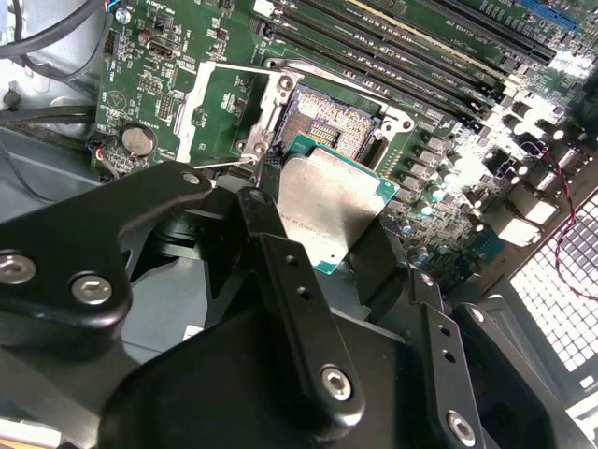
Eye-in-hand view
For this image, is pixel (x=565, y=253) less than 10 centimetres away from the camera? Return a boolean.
False
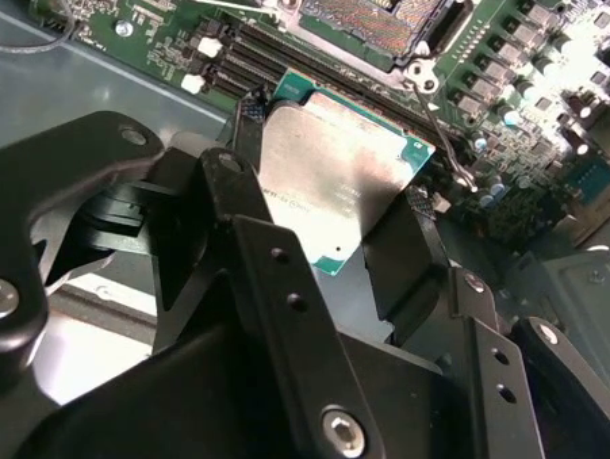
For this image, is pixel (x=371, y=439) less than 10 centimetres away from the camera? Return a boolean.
True
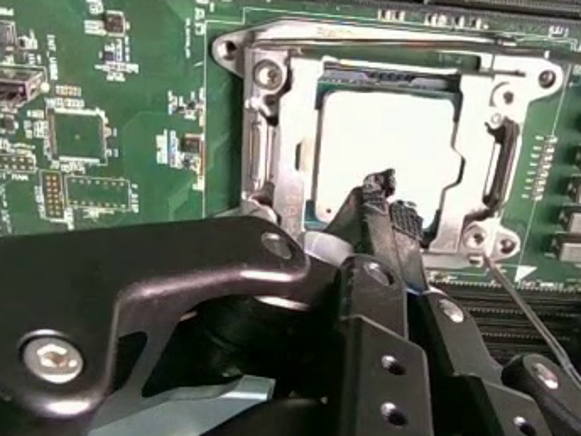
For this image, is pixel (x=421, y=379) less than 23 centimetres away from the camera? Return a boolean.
True
